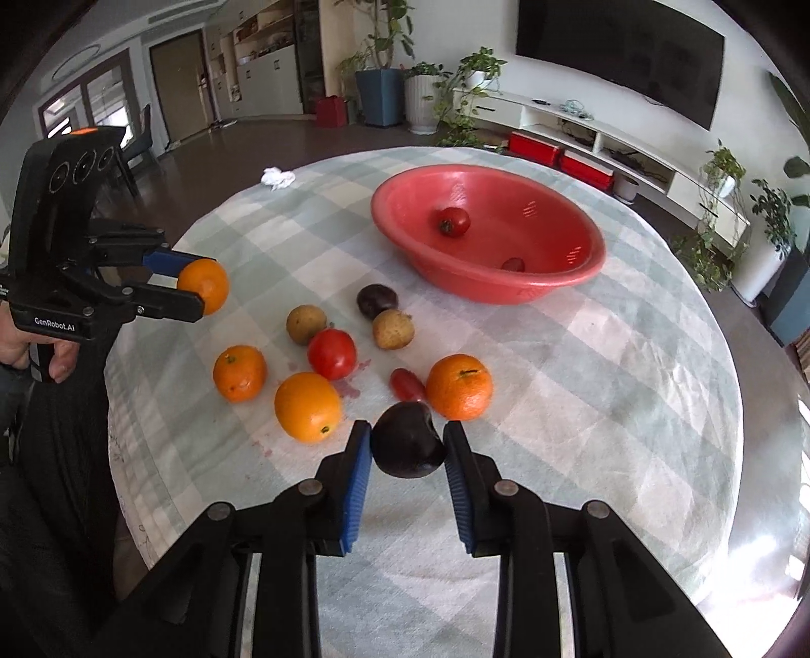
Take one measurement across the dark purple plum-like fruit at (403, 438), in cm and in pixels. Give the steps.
Actual size ≈ 2.9 cm
Opposite edges: (390, 407), (420, 478)
Apparent size = sqrt((420 - 390)^2 + (478 - 407)^2) = 77 px
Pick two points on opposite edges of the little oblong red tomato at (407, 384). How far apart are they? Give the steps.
Actual size ≈ 2.1 cm
Opposite edges: (388, 384), (423, 385)
Apparent size = sqrt((423 - 388)^2 + (385 - 384)^2) = 35 px
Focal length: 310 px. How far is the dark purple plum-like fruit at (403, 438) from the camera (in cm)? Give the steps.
Distance from the camera = focal length * actual size / apparent size = 310 * 2.9 / 77 = 11.7 cm
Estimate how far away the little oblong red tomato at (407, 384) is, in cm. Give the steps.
Distance from the camera = focal length * actual size / apparent size = 310 * 2.1 / 35 = 18.6 cm
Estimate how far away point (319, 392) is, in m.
0.159
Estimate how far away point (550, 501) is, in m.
0.149
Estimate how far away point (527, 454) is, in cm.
16.7
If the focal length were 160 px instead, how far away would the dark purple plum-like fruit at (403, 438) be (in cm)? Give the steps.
Distance from the camera = focal length * actual size / apparent size = 160 * 2.9 / 77 = 6.0 cm
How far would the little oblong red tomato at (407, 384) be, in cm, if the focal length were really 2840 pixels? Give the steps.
Distance from the camera = focal length * actual size / apparent size = 2840 * 2.1 / 35 = 170.4 cm
